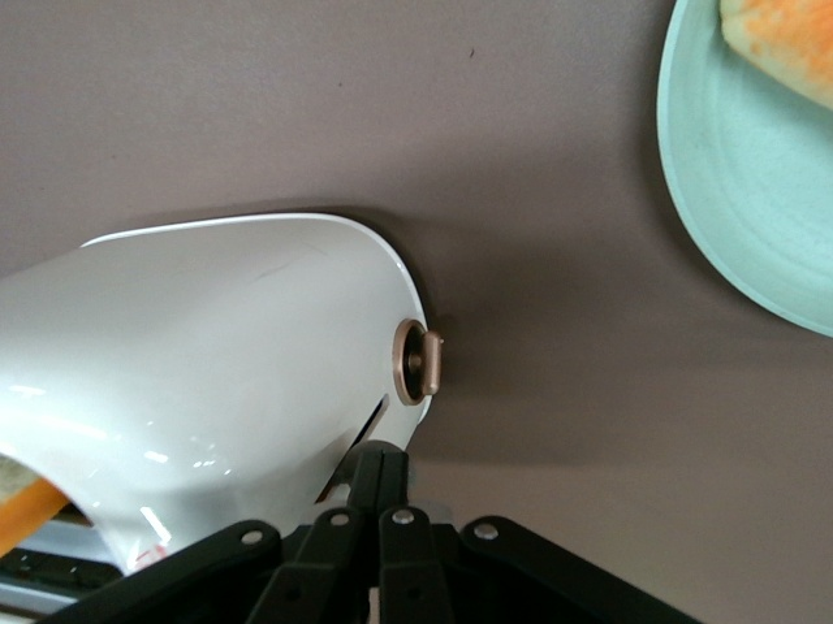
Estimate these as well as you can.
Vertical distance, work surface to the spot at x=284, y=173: 0 cm.
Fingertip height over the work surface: 12 cm.
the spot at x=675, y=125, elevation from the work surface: 2 cm.
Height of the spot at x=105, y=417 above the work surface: 16 cm.
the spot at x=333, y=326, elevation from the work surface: 8 cm.
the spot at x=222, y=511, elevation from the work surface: 15 cm.
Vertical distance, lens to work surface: 23 cm.
